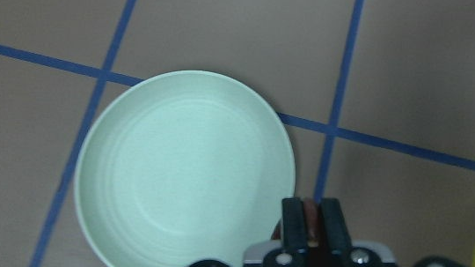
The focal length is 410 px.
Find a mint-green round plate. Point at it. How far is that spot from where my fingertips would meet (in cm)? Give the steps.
Where the fingertips would meet: pixel (309, 224), depth ≈ 16.0 cm
Mint-green round plate: pixel (186, 165), depth ≈ 39.9 cm
Forward = object depth − fingertip depth = 39.9 − 16.0 = 23.9 cm
Right of the fingertips ≈ -10.3 cm
Down from the fingertips ≈ 2.9 cm
Total distance = √(forward² + right² + down²) = √(23.9² + (-10.3)² + 2.9²) = 26.2 cm
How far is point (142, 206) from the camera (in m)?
0.388
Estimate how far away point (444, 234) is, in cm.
40.4
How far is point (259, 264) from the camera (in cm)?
11.9
